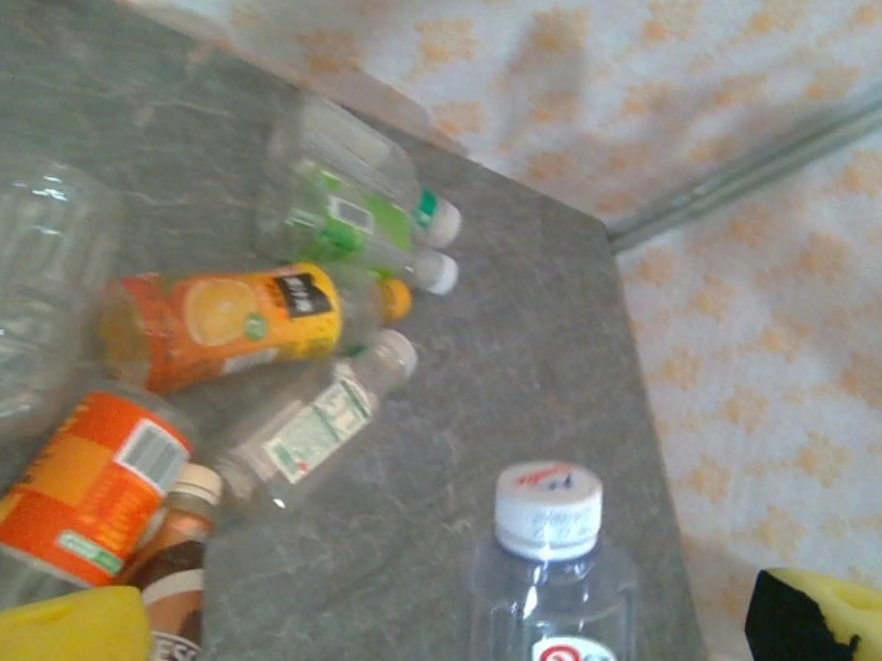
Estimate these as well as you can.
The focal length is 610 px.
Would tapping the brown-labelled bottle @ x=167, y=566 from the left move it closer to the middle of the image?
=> yes
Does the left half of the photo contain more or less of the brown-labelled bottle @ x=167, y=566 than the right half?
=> more
